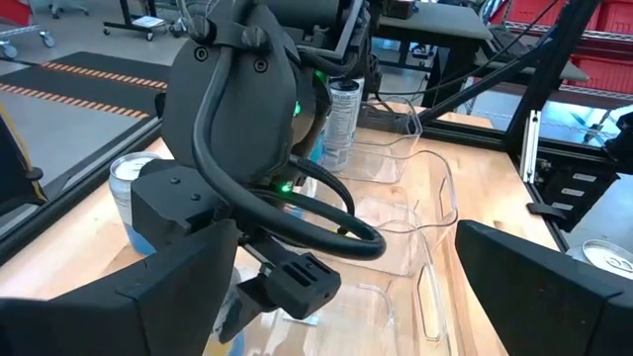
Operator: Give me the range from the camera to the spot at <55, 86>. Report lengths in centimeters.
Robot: 292.1 centimeters, roughly.
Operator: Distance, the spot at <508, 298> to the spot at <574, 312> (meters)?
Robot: I get 0.019 meters.
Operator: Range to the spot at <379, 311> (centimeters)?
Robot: 37.9 centimeters from the camera.
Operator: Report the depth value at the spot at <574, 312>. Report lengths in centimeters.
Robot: Its depth is about 6.3 centimeters.
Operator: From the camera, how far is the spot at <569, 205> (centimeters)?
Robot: That's 81.2 centimeters.
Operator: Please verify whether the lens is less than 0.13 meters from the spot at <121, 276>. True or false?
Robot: true
